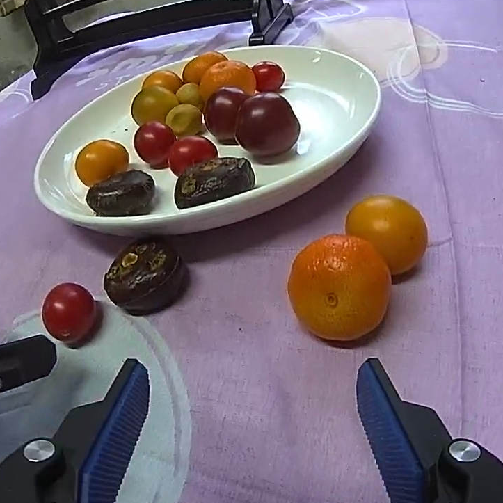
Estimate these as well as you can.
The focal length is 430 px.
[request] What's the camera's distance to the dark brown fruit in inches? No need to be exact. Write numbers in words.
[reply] Eight inches
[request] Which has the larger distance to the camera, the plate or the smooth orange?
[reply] The plate
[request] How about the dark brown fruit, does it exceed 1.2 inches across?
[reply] Yes
